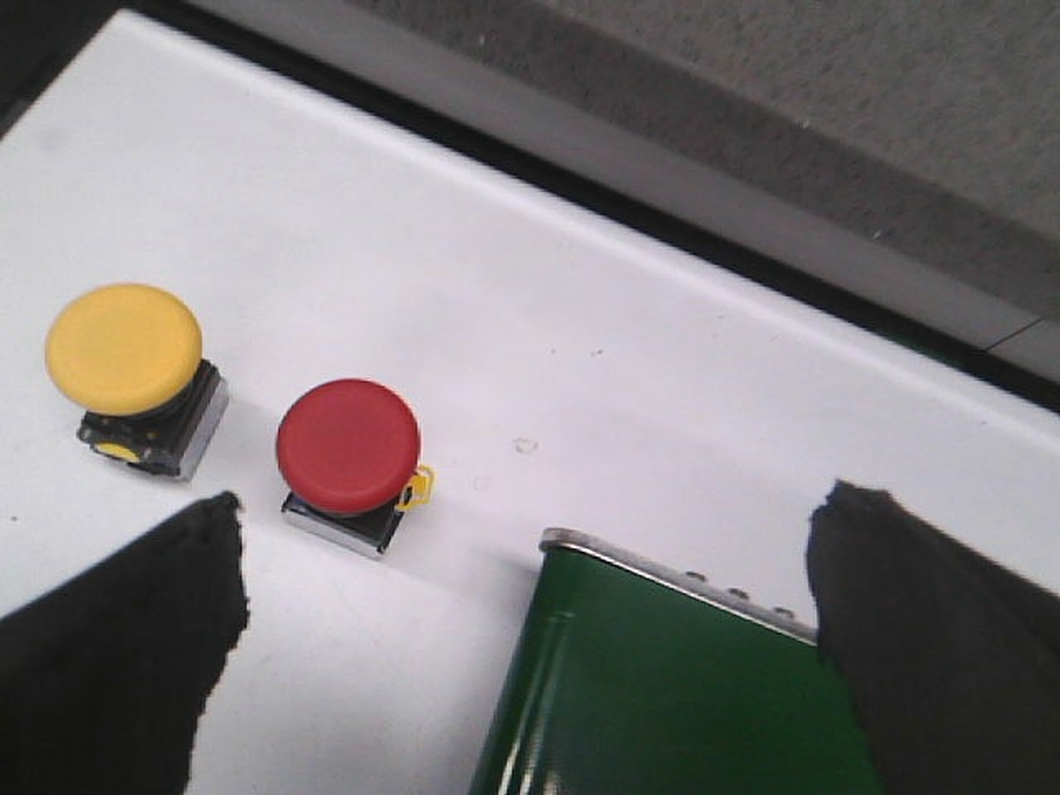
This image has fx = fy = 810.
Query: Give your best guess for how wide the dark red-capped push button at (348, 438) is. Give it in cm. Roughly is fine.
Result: 4
